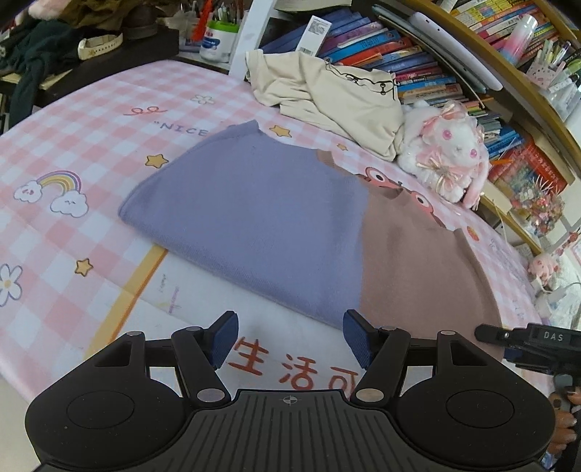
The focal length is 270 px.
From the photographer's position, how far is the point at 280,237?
235 millimetres

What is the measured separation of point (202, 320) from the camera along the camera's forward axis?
17.7 centimetres

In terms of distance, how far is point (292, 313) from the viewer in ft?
0.68

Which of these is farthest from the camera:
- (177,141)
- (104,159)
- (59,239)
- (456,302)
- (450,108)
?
(450,108)

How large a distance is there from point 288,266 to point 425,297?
143mm

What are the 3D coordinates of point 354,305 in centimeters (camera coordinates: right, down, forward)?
(5.3, 4.6, 22.0)

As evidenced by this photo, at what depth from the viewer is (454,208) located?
475mm

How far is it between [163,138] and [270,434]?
1.072 ft

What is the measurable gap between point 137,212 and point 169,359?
0.16 metres

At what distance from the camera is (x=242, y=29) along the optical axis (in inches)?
15.67

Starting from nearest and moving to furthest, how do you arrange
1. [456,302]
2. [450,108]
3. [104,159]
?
[104,159] < [456,302] < [450,108]

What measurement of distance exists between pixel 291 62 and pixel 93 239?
448 mm

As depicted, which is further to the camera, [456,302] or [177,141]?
[177,141]

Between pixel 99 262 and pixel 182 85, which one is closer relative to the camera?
pixel 99 262

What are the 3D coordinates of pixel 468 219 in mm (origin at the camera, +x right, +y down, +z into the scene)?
(372, -65, 480)

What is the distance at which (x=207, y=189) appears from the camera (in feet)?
0.77

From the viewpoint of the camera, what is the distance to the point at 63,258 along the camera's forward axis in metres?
0.15

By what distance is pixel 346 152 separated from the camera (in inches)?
16.50

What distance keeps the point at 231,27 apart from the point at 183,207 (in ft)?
1.73

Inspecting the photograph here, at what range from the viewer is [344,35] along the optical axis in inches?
16.98

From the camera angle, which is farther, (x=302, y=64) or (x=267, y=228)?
(x=302, y=64)

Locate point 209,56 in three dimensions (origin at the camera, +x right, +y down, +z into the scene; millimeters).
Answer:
(-193, -457, 499)

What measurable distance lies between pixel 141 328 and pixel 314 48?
0.54 m
